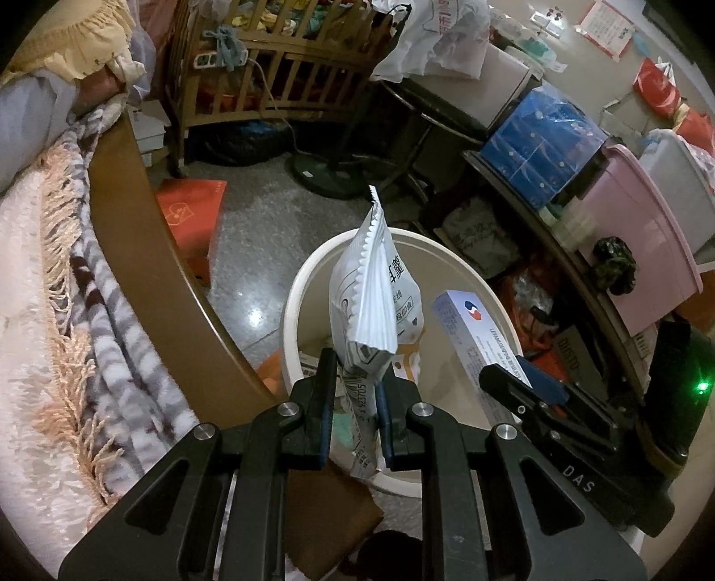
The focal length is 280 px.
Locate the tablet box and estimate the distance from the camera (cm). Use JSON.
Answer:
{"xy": [474, 331], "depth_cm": 17.5}

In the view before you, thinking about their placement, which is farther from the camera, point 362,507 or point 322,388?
point 362,507

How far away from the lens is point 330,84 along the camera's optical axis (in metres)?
0.88

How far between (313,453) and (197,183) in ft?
2.74

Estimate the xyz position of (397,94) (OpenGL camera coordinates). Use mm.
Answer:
(155, 700, -789)

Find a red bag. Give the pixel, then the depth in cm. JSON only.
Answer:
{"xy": [192, 210], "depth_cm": 62.2}

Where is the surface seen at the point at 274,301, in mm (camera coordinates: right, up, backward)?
(-213, -26, -722)

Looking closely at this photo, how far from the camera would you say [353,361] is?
8.4 cm

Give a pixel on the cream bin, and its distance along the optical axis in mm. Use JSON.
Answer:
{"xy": [295, 295], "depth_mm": 197}

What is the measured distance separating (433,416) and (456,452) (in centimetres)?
1.7

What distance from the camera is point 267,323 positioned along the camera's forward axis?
0.68m

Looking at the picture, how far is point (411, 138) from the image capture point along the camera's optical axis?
3.718 ft

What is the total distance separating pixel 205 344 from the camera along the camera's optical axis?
15.7cm

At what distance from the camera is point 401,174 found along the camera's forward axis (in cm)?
116.0

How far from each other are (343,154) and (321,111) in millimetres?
230

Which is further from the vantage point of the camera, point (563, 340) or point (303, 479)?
point (563, 340)

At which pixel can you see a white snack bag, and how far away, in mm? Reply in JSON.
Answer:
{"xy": [371, 295], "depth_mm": 90}

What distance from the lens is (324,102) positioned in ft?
3.10

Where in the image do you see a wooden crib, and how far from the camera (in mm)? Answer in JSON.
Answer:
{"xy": [268, 81], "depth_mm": 710}

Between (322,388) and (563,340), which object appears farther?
(563,340)

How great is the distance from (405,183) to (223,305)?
0.97 m

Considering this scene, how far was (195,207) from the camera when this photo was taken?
0.63 meters
